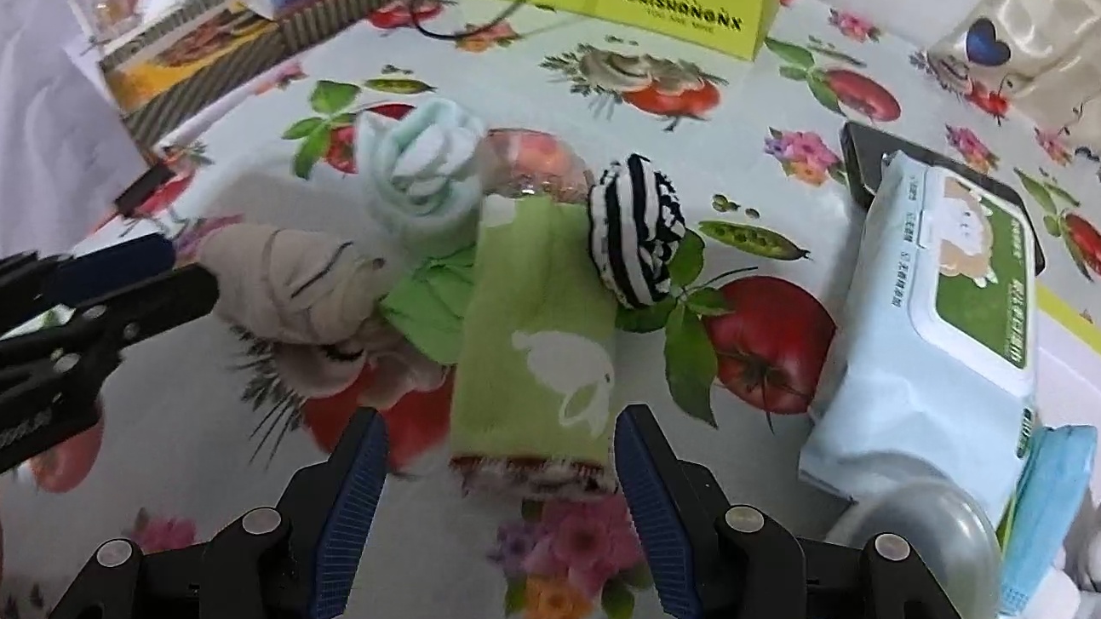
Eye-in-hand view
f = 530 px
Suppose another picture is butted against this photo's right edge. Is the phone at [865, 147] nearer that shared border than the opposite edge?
yes
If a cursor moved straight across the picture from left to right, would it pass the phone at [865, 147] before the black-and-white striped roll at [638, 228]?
no
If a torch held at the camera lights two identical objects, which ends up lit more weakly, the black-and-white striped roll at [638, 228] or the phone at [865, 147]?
the phone
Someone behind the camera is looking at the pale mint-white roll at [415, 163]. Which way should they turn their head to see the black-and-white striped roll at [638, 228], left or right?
right
